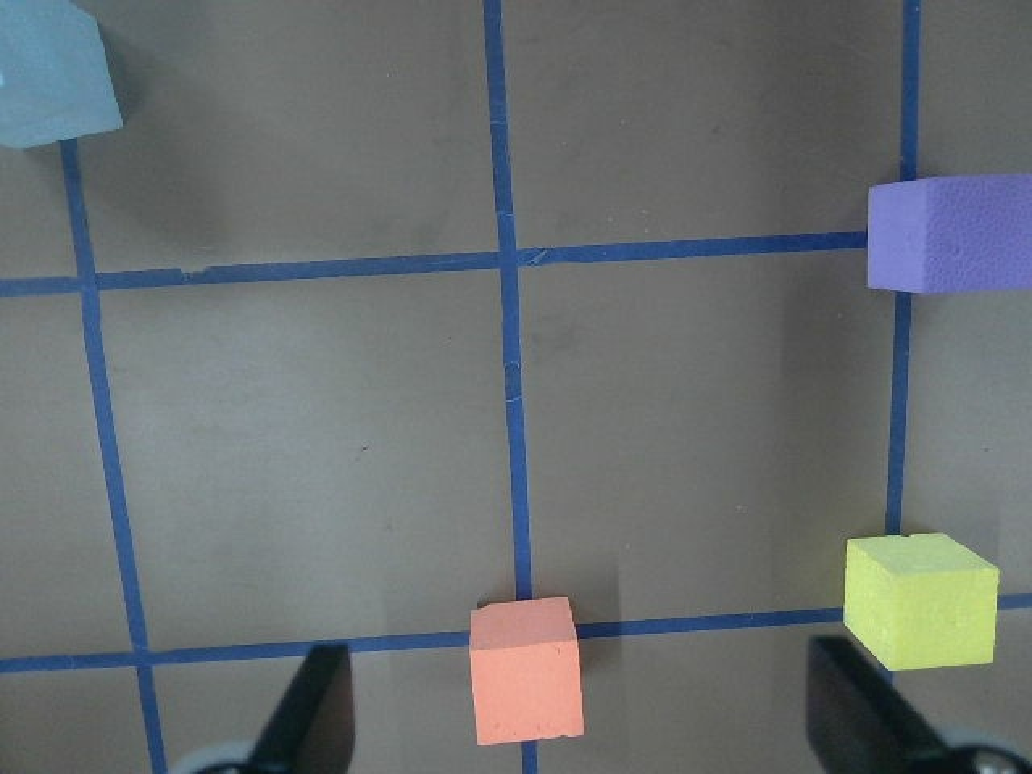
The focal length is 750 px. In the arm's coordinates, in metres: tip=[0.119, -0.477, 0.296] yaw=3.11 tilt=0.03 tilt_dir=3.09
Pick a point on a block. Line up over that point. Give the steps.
Block: pixel (919, 611)
Spot straight below the gripper: (525, 427)
Gap right in the image ≈ 0.218 m
Gap up in the image ≈ -0.102 m
Image right, in the arm's axes = (cos(yaw), sin(yaw)) = (cos(3.11), sin(3.11)) = (-1.000, 0.032)
Image up, in the arm's axes = (-sin(yaw), cos(yaw)) = (-0.032, -1.000)
Move = gap right × image right + gap up × image up = 0.218 × (-1.000, 0.032) + (-0.102) × (-0.032, -1.000) = (-0.215, 0.109) m
Target = tip + move = (0.119, -0.477) + (-0.215, 0.109) = (-0.096, -0.368) m
Distance to move = √((-0.215)² + 0.109²) = 0.241 m
Lined up to begin with (within 0.02 m)? 0.241 ≥ 0.02, so no
